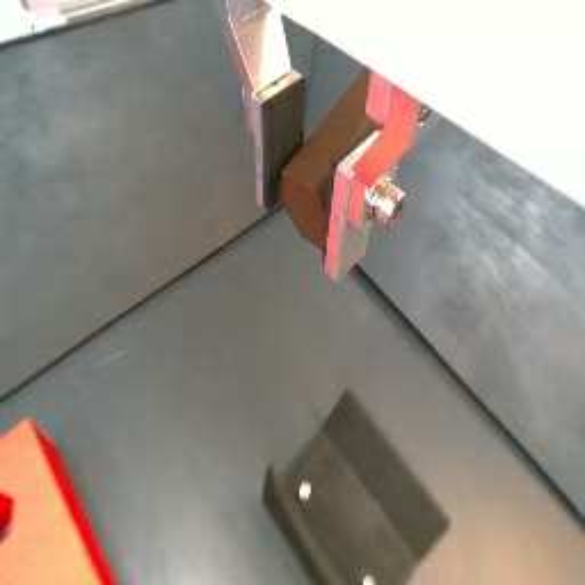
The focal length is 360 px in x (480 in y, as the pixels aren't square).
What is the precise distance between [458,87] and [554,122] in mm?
18

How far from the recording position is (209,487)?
32.2 cm

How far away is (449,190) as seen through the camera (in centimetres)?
40.5

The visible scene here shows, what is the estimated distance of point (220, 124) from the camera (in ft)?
1.403

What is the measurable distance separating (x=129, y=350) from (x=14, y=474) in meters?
0.129

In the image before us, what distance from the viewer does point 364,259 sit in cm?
44.4

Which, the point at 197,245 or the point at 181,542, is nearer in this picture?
the point at 181,542

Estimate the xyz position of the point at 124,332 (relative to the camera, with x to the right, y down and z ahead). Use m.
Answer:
(-0.173, 0.030, 0.384)

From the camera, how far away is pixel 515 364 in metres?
0.367

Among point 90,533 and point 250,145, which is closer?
point 90,533

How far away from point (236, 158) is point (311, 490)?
0.298m

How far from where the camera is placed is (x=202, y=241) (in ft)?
1.406

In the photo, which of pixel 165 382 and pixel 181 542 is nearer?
pixel 181 542

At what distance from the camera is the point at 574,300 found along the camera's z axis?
0.348 m

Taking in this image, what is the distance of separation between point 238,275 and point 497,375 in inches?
11.70

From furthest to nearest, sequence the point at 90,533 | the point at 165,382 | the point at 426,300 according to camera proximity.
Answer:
the point at 426,300
the point at 165,382
the point at 90,533

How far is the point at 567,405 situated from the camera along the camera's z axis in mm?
346

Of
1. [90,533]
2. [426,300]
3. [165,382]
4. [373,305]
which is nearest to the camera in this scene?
[90,533]

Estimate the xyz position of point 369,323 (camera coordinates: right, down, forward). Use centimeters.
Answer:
(9.9, 2.5, 42.3)

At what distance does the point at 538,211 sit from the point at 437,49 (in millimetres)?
370

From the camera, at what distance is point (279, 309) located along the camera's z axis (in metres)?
0.418

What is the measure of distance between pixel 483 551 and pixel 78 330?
42.0 centimetres

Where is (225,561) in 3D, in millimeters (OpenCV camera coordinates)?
(-51, 167, 298)
